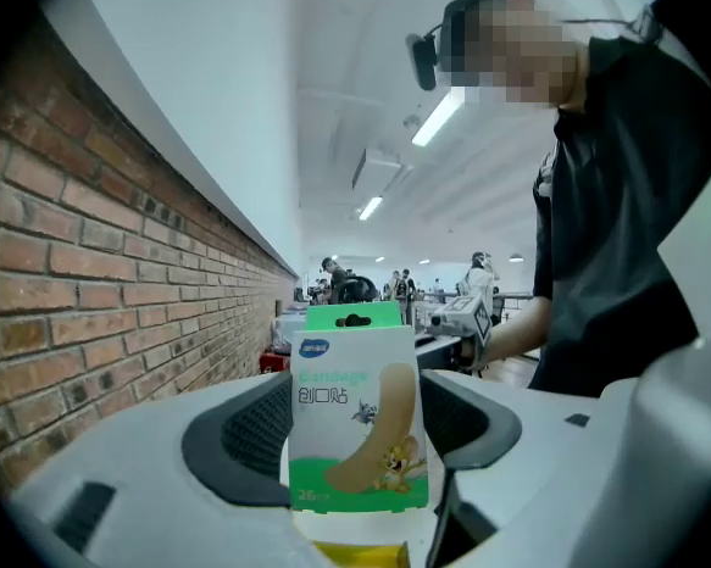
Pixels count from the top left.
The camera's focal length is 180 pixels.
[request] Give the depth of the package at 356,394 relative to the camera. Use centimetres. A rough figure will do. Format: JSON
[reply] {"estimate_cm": 8}
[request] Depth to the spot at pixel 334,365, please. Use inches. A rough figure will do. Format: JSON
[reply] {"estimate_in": 4}
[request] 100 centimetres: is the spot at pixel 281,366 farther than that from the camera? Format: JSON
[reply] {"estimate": true}
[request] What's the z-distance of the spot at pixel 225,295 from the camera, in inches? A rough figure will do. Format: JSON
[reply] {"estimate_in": 33}
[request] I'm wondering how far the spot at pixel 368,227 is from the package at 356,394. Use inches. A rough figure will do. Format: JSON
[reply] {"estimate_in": 188}
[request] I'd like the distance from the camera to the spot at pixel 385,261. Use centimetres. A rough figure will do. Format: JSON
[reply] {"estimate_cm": 445}
